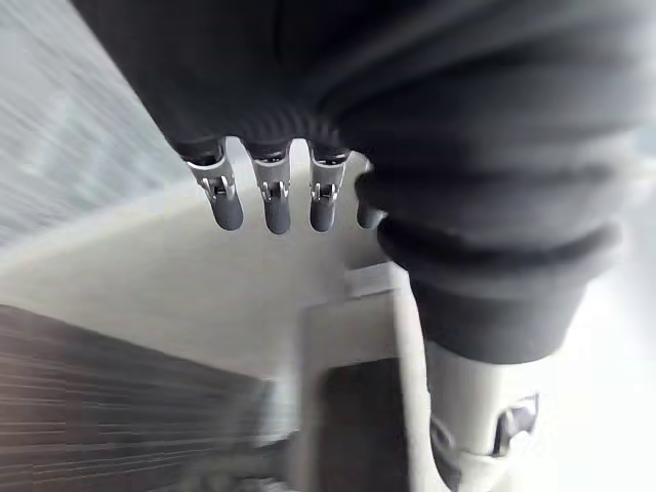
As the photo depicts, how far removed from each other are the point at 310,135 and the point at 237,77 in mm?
21

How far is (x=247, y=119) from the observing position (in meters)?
0.07

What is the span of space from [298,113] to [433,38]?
31 mm

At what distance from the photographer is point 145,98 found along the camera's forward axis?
0.07 meters

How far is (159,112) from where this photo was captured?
78 millimetres

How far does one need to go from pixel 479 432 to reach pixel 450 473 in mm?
30

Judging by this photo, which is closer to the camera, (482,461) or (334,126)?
(334,126)

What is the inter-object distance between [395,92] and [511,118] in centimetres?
1.9

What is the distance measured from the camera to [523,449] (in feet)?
0.34

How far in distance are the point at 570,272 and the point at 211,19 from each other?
7.9 cm

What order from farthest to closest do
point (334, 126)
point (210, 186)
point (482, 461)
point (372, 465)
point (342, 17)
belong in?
point (372, 465), point (210, 186), point (482, 461), point (334, 126), point (342, 17)

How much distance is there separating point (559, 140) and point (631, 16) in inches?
0.73

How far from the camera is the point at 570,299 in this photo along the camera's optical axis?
0.214 feet

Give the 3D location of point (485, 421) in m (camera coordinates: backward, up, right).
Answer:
(-0.092, -0.050, 0.044)

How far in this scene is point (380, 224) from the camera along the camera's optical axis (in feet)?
0.27

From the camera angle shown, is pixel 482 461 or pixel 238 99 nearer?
pixel 238 99

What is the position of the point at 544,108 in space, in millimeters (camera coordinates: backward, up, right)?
(-50, 23, 34)

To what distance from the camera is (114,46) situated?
0.06m

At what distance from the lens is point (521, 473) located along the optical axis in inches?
8.95

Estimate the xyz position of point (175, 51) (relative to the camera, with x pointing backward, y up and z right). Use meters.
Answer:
(-0.061, 0.040, -0.031)

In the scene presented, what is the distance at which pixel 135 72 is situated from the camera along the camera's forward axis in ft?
0.22

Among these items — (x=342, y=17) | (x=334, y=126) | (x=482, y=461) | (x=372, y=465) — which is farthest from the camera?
(x=372, y=465)

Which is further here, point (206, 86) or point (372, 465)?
point (372, 465)
